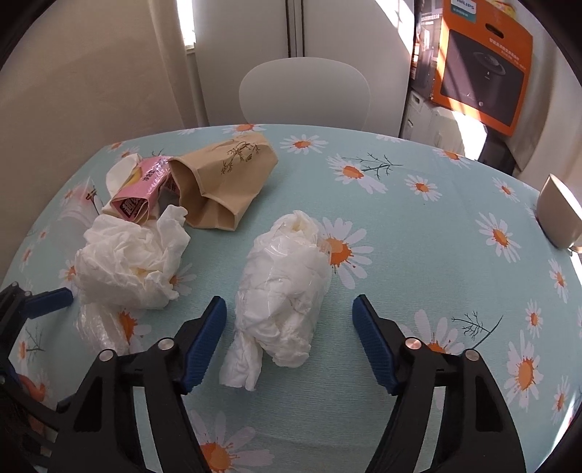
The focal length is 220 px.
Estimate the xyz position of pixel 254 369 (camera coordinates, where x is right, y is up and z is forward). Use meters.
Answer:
(-0.013, -0.054, 0.084)

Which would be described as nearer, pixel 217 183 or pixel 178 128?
pixel 217 183

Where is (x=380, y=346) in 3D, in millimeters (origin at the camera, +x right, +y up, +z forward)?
(37, -40, 76)

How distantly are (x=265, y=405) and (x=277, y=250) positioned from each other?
0.080m

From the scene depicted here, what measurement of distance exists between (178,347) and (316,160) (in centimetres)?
21.0

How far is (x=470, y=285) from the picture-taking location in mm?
122

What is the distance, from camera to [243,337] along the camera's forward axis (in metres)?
0.090

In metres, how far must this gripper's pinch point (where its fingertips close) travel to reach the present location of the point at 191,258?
0.077

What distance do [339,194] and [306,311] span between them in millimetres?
123

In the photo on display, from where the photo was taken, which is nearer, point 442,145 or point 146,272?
point 146,272

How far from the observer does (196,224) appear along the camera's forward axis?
16.7 centimetres

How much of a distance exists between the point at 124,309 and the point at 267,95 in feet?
2.197

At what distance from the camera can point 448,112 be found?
524 mm

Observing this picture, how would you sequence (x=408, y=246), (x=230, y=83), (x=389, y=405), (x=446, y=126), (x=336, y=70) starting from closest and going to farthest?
1. (x=389, y=405)
2. (x=408, y=246)
3. (x=336, y=70)
4. (x=446, y=126)
5. (x=230, y=83)

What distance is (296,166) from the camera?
0.215 m

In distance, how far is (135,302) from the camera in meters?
0.104

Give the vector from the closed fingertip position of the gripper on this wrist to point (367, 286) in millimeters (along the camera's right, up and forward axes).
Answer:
(50, 10, 3)

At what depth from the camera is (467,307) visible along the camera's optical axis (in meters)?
0.113

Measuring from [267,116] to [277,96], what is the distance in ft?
0.243

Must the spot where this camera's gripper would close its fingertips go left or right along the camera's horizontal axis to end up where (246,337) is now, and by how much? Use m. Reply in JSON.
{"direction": "left", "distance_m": 0.018}

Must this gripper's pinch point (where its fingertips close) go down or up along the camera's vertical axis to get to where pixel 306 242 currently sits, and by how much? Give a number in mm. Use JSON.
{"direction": "up", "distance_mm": 37}

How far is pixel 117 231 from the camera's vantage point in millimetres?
102

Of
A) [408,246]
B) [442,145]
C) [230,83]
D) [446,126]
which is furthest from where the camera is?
[230,83]

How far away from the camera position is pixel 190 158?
136 mm

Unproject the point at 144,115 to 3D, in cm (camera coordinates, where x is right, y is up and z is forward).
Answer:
(-40.5, 36.7, 46.9)

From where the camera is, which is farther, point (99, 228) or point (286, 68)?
point (286, 68)

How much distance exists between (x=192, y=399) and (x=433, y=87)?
905 mm
